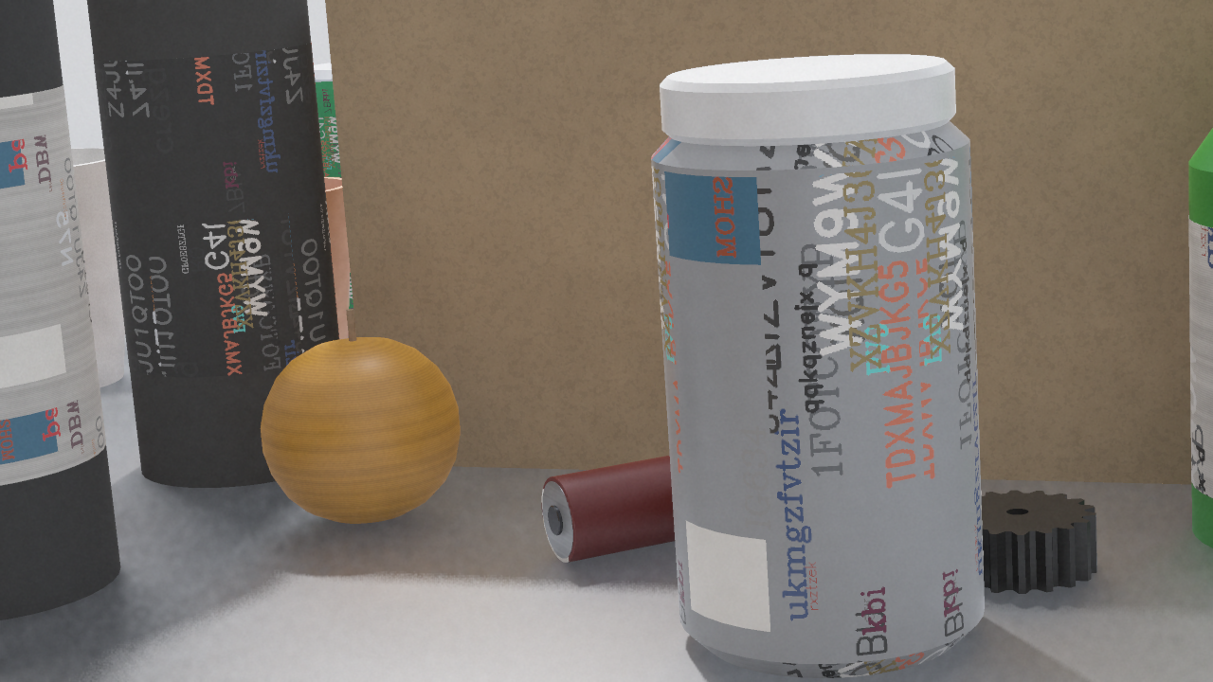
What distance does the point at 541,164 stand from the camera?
717mm

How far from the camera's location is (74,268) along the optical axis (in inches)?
24.66

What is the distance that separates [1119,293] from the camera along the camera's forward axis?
2.182 ft

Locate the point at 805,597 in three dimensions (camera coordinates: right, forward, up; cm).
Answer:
(4.9, 52.0, -6.3)

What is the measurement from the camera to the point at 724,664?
21.41 inches

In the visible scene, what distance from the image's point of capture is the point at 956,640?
1.761 ft

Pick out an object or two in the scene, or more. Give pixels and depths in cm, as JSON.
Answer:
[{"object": "jar", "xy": [821, 361], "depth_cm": 50.7}]

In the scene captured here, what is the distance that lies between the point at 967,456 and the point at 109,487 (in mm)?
271

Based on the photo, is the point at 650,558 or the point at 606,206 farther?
the point at 606,206

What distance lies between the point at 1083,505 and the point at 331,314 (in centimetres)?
29.1

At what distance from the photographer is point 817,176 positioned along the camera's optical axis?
49.7 cm

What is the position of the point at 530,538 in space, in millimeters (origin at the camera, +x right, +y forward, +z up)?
(-24, 662, -62)

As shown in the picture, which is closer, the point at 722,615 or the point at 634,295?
the point at 722,615

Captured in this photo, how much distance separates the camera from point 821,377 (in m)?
0.51

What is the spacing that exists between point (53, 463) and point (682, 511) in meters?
0.20

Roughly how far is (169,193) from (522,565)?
0.632 feet

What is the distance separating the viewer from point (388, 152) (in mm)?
734

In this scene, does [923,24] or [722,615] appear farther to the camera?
[923,24]
